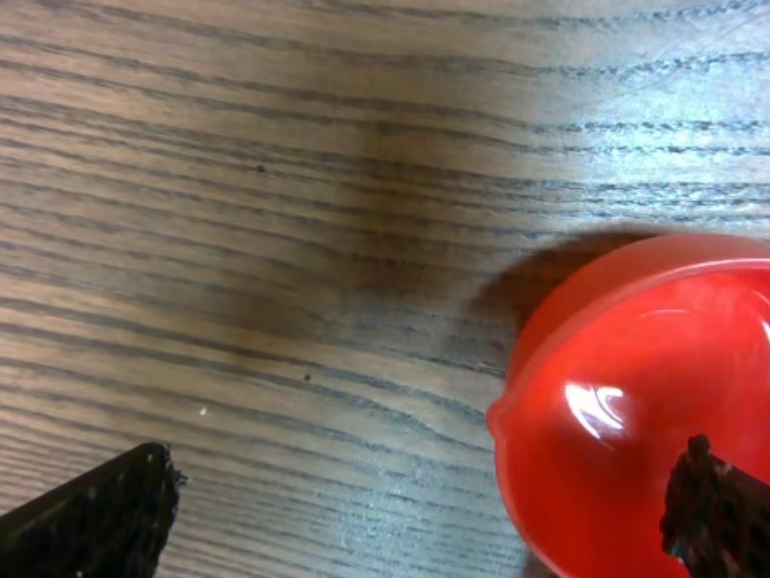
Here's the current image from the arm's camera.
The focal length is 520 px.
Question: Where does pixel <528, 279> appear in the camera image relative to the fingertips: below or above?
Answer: In the camera image, pixel <528, 279> is above the fingertips.

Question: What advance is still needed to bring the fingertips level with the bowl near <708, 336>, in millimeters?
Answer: Projected onto the approach axis, the distance from the fingertips to the bowl near <708, 336> comes to 14 millimeters.

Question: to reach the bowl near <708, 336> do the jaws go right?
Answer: yes

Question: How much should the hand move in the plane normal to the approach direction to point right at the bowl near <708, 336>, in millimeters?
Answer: The sideways and vertical offset from the gripper's axis to the bowl near <708, 336> is 53 millimeters right and 21 millimeters up.

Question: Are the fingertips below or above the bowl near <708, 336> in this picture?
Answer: The fingertips appear below the bowl near <708, 336> in the picture.

